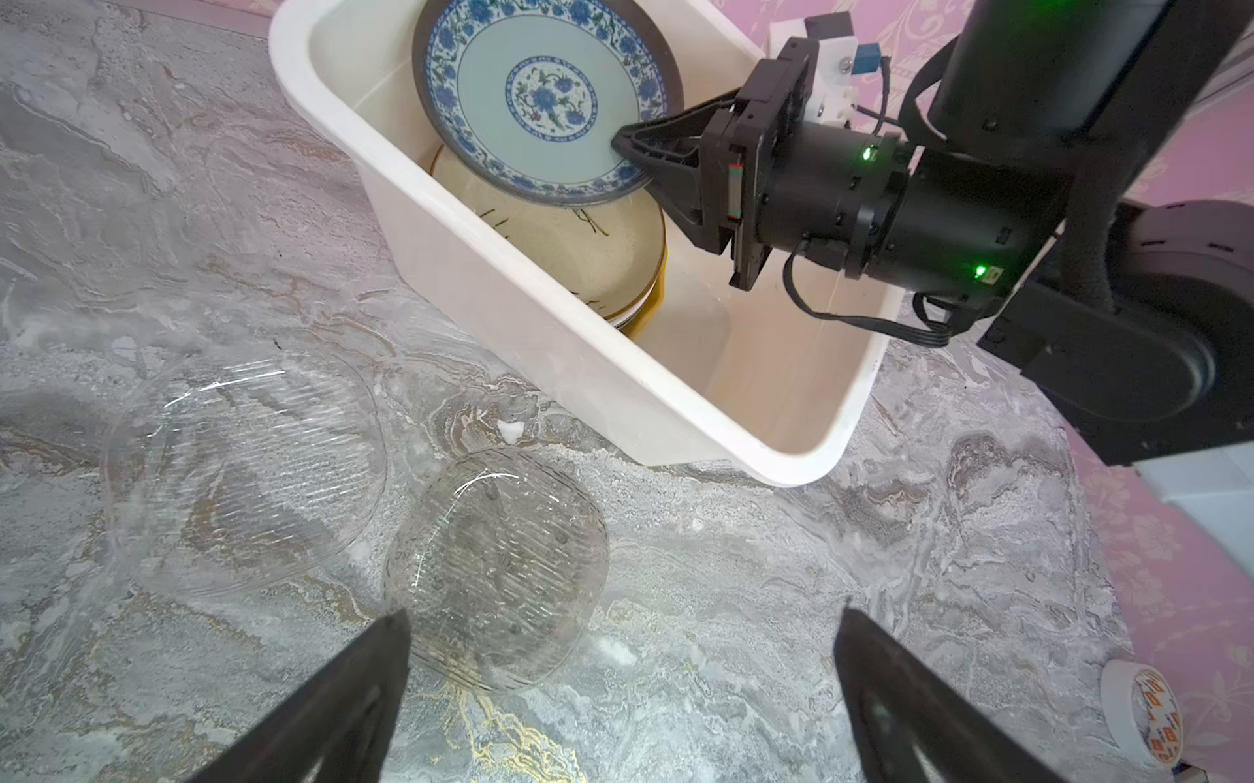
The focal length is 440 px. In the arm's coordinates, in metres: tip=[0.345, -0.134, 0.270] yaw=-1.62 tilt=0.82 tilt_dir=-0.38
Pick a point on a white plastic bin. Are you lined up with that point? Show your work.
White plastic bin: at (790, 387)
Going straight down, the gripper lands at: (500, 562)
Offset right in the picture ≈ 0.166 m
Offset up in the picture ≈ 0.104 m
Picture right, in the arm's axes = (cos(yaw), sin(yaw)) = (cos(-1.62), sin(-1.62)) = (-0.049, -0.999)
Picture up, in the arm's axes = (-sin(yaw), cos(yaw)) = (0.999, -0.049)
Move = offset right × picture right + offset up × picture up = 0.166 × (-0.049, -0.999) + 0.104 × (0.999, -0.049) = (0.096, -0.171) m
Goal = tip + move = (0.345, -0.134) + (0.096, -0.171) = (0.441, -0.305) m
Length of the move = √(0.096² + (-0.171)²) = 0.196 m
Lined up (within 0.02 m)? 0.196 ≥ 0.02, so no
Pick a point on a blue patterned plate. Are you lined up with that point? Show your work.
Blue patterned plate: at (533, 74)
Going straight down, the gripper lands at: (500, 562)
Offset right in the picture ≈ -0.016 m, after correcting for the viewing angle (in raw pixels, the point is right of the landing spot)
Offset up in the picture ≈ 0.261 m
Picture right, in the arm's axes = (cos(yaw), sin(yaw)) = (cos(-1.62), sin(-1.62)) = (-0.049, -0.999)
Picture up, in the arm's axes = (-sin(yaw), cos(yaw)) = (0.999, -0.049)
Move = offset right × picture right + offset up × picture up = -0.016 × (-0.049, -0.999) + 0.261 × (0.999, -0.049) = (0.262, 0.003) m
Goal = tip + move = (0.345, -0.134) + (0.262, 0.003) = (0.607, -0.131) m
Length of the move = √(0.262² + 0.003²) = 0.262 m
Lined up (within 0.02 m)? 0.262 ≥ 0.02, so no
